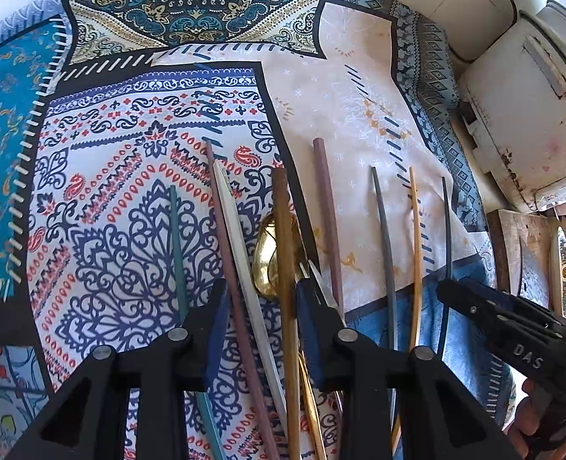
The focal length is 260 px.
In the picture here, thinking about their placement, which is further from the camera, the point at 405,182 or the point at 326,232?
the point at 405,182

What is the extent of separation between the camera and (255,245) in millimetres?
136

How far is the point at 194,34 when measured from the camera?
16.5cm

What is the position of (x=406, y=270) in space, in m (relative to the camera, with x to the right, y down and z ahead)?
(0.090, 0.029, 0.169)

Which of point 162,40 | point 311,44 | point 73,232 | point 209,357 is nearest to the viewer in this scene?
point 209,357

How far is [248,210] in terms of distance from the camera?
14.0cm

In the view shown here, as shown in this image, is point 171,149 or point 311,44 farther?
point 311,44

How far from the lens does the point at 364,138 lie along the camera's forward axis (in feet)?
0.605

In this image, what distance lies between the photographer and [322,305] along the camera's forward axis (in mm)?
99

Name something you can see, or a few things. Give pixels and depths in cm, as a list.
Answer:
- patterned patchwork cloth (104, 187): 11.7 cm
- grey handle (385, 245): 16.6 cm
- wooden-brown handle (287, 287): 12.0 cm
- glossy gold spoon bowl (268, 258): 13.0 cm
- white handle (250, 304): 12.7 cm
- mauve handle (240, 329): 12.4 cm

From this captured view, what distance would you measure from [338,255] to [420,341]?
0.100 metres

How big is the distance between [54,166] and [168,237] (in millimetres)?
93

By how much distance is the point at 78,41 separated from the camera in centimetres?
12.6

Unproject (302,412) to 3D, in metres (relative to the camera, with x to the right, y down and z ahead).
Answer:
(0.013, 0.107, 0.122)

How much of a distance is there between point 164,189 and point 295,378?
0.402 feet

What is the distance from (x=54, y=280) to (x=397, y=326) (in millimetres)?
212

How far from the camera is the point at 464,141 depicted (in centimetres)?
26.0

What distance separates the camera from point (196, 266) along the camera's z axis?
12.6cm
